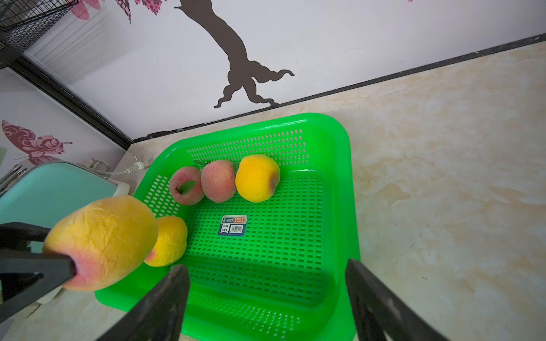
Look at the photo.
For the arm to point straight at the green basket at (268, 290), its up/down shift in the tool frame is 18.3 centimetres down.
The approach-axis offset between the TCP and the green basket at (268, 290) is 10.7 centimetres.
